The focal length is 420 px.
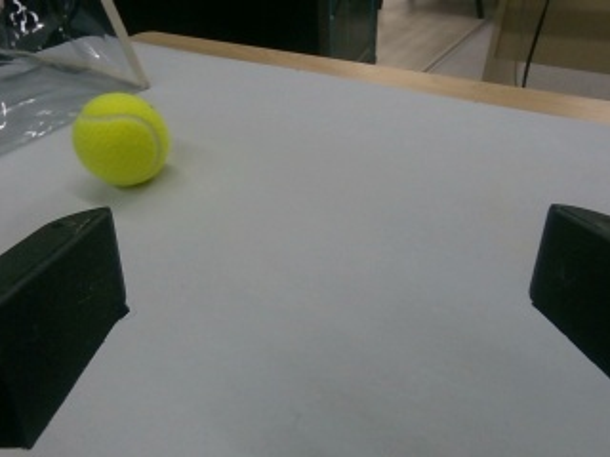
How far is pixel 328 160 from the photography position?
0.33 metres

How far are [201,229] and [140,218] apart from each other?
4.9 cm

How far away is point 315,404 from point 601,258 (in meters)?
0.14

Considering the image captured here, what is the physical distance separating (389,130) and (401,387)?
0.781 ft

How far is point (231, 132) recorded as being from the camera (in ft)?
1.24

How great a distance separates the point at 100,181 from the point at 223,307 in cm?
17.9

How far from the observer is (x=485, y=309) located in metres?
0.21

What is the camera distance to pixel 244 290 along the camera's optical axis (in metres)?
0.23

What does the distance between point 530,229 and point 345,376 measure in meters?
0.15

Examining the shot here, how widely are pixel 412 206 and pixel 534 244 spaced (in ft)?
0.25

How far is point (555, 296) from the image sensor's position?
85mm

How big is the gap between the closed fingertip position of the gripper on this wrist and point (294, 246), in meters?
0.14

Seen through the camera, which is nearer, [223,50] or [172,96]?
[172,96]

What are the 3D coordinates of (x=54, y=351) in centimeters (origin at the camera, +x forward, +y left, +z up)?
(6.4, 4.0, -1.9)

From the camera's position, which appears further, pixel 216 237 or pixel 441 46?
pixel 441 46

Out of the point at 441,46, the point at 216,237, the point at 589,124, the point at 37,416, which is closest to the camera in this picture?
the point at 37,416

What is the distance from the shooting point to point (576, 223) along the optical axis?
80 millimetres

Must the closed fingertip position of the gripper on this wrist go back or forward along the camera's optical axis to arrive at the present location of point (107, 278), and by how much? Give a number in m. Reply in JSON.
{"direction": "back", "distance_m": 0.032}

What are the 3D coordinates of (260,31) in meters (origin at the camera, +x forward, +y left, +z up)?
(1.615, 0.176, 0.774)

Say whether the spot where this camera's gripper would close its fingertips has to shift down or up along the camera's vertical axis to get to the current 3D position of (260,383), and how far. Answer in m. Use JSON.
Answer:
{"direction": "down", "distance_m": 0.065}

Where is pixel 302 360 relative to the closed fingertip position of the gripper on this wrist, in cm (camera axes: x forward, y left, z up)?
(8.5, 0.8, -5.7)

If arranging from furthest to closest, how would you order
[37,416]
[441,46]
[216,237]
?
[441,46], [216,237], [37,416]

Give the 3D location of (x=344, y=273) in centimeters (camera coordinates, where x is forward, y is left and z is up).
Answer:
(23.7, -2.2, -2.5)

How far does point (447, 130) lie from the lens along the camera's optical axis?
0.35 metres

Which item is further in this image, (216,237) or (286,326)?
(216,237)

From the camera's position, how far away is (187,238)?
26.9cm

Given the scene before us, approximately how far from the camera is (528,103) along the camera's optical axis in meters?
0.42
